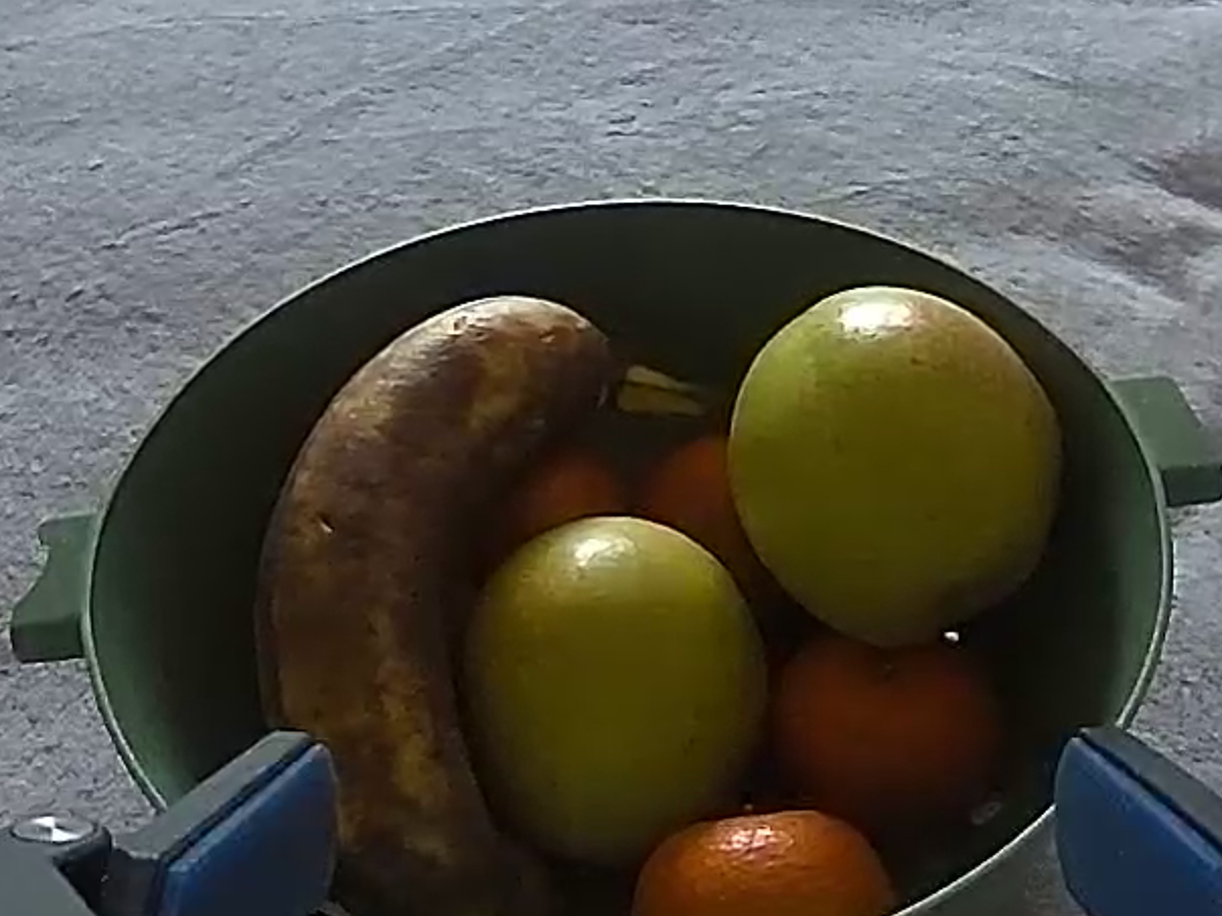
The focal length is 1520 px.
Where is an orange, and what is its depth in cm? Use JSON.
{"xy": [791, 878], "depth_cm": 24.9}
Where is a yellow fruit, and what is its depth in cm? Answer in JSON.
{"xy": [892, 438], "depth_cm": 28.2}
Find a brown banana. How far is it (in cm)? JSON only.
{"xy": [398, 475], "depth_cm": 28.2}
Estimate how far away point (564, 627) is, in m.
0.279
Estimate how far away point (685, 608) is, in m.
0.286
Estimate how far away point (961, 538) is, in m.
0.281
